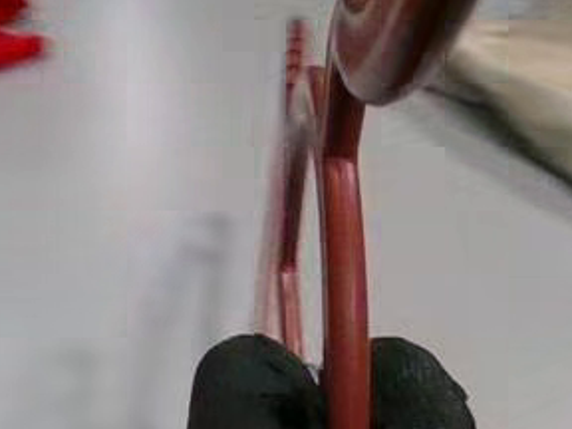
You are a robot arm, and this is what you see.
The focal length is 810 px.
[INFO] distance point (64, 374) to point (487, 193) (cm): 22
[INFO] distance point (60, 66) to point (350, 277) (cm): 44
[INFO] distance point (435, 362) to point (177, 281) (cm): 22
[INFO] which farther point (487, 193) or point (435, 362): point (487, 193)
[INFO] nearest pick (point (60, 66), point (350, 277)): point (350, 277)
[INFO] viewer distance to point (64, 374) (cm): 25
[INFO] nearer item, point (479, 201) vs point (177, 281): point (177, 281)
